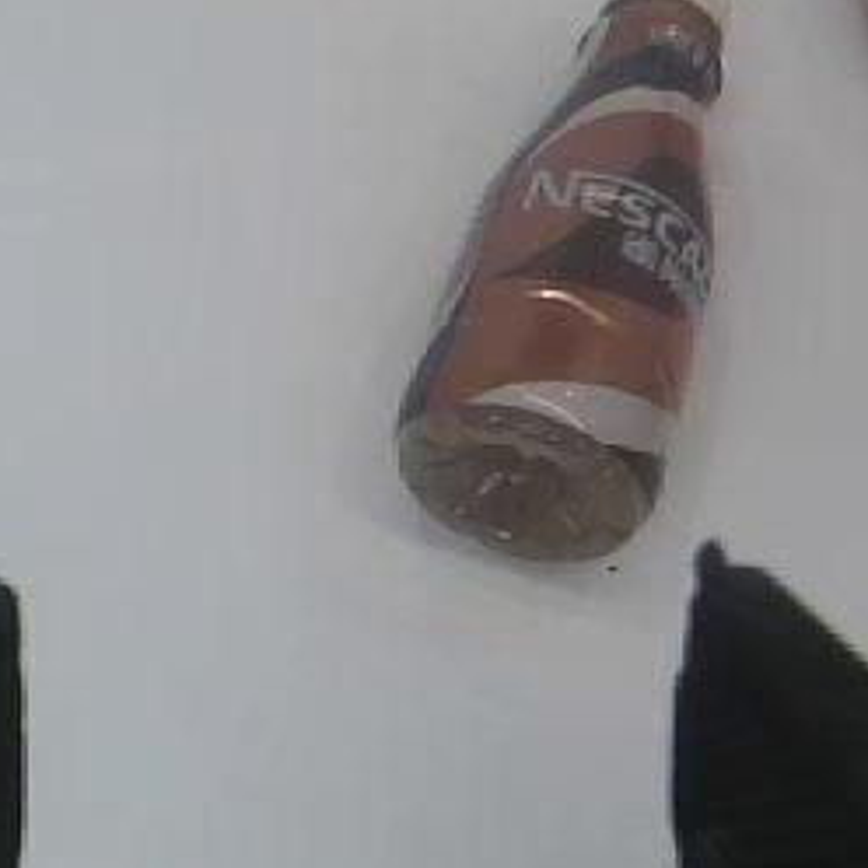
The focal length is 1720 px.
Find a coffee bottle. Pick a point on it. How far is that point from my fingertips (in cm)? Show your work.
Where the fingertips would meet: pixel (352, 693), depth ≈ 12.0 cm
Coffee bottle: pixel (544, 393), depth ≈ 34.8 cm
Forward = object depth − fingertip depth = 34.8 − 12.0 = 22.8 cm
Right of the fingertips ≈ 4.3 cm
Down from the fingertips ≈ -0.1 cm
Distance = √(forward² + right² + down²) = √(22.8² + 4.3² + (-0.1)²) = 23.2 cm
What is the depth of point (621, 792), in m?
0.356
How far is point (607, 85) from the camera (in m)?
0.415
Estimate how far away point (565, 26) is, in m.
0.494
